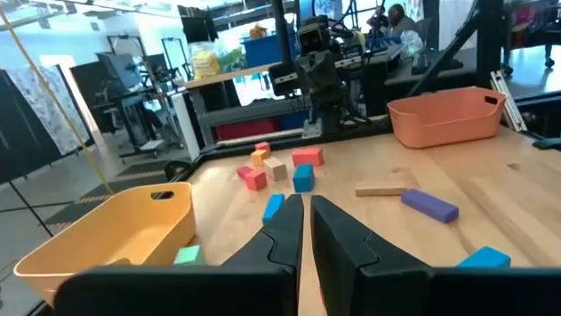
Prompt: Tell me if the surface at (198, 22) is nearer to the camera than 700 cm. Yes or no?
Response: Yes.

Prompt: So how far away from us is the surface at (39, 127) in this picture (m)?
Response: 4.766 m.

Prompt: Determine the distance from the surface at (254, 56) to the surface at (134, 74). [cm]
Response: 272.7 cm.

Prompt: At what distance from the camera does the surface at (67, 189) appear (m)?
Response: 3.702 m.

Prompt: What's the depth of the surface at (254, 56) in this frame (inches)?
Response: 90.7 in.

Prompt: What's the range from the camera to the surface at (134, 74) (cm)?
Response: 419.5 cm.

